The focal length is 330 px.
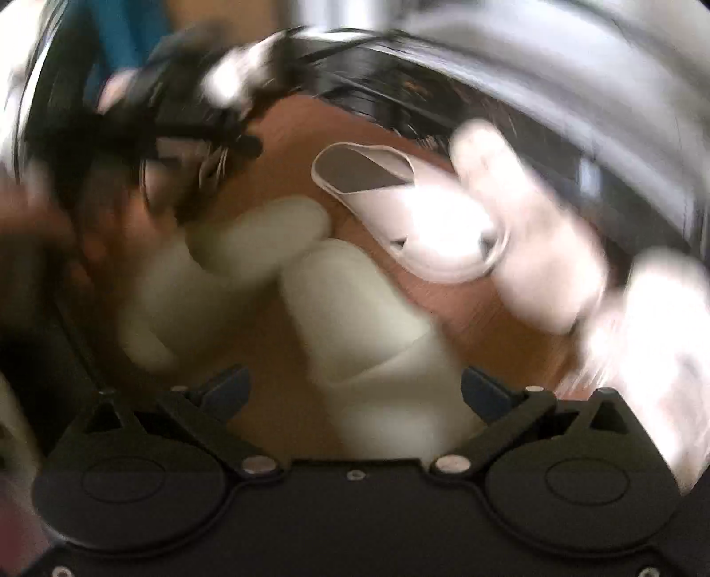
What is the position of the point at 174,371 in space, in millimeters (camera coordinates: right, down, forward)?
(-175, 76, 278)

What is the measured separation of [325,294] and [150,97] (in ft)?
1.205

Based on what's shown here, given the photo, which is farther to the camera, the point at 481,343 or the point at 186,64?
the point at 186,64

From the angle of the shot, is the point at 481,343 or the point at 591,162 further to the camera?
the point at 591,162

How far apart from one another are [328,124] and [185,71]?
0.257 meters

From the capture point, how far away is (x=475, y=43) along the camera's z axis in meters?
0.665

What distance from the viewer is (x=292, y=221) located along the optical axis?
337mm

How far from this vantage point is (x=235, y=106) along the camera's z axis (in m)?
0.416

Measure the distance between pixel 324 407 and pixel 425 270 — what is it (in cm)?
14.3

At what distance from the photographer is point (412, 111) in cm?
45.9

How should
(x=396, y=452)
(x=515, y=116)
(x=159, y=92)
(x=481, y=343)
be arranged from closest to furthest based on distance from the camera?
1. (x=396, y=452)
2. (x=481, y=343)
3. (x=159, y=92)
4. (x=515, y=116)

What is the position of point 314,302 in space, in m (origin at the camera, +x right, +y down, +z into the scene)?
(-0.037, 0.009, 0.296)

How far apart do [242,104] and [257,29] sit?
1.611ft

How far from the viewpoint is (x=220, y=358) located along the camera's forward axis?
286mm

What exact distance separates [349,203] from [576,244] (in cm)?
21.8

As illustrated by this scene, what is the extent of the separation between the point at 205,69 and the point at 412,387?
1.821 ft

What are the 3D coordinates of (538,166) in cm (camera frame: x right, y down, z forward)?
(25.6, -17.7, 39.2)

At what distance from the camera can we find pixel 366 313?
0.288 m

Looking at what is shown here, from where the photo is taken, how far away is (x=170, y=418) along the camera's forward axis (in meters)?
0.070

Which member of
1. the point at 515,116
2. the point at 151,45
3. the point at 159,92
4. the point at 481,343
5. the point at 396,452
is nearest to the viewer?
the point at 396,452

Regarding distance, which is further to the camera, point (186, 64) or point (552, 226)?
point (186, 64)

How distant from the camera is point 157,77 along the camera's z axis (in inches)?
13.14

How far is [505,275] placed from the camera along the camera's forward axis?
0.916ft
